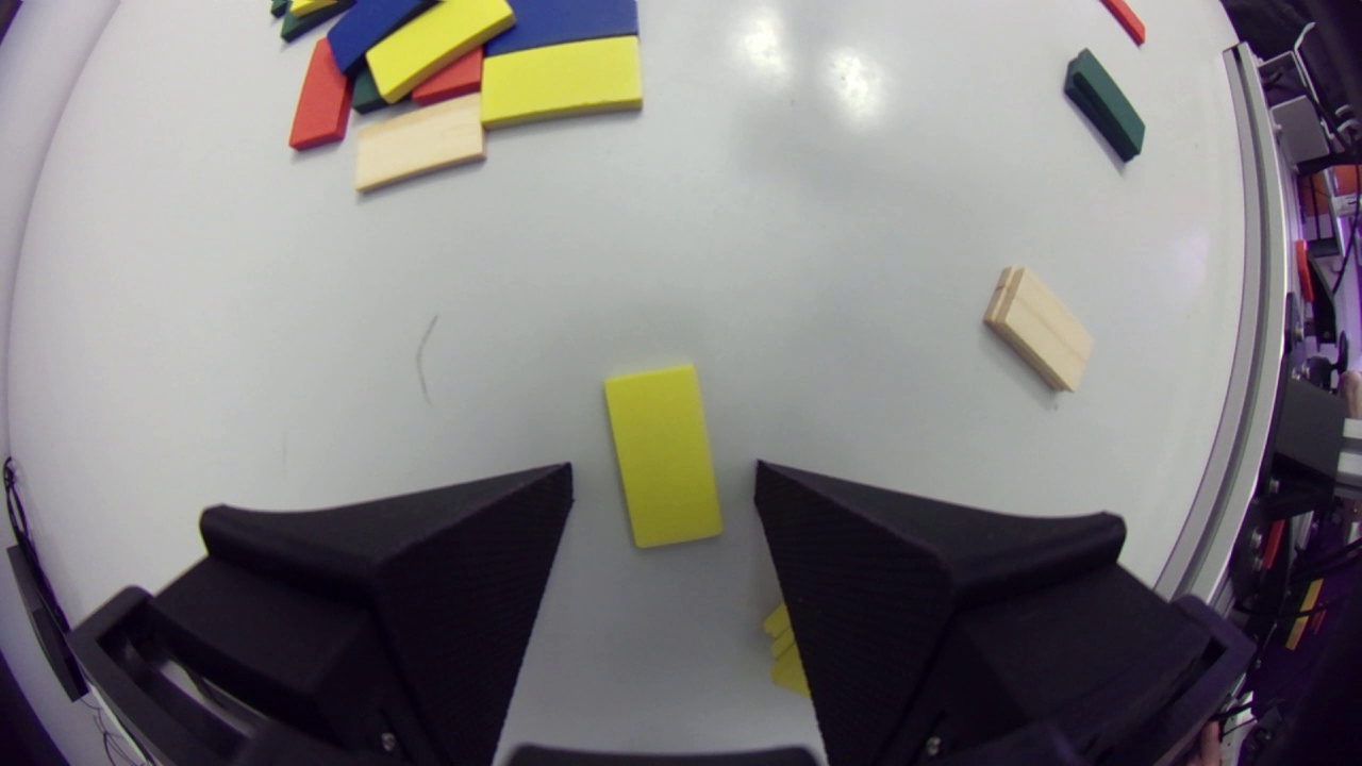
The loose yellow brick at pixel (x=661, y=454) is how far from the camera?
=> 0.111 metres.
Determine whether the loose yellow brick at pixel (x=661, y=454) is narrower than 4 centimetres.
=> Yes.
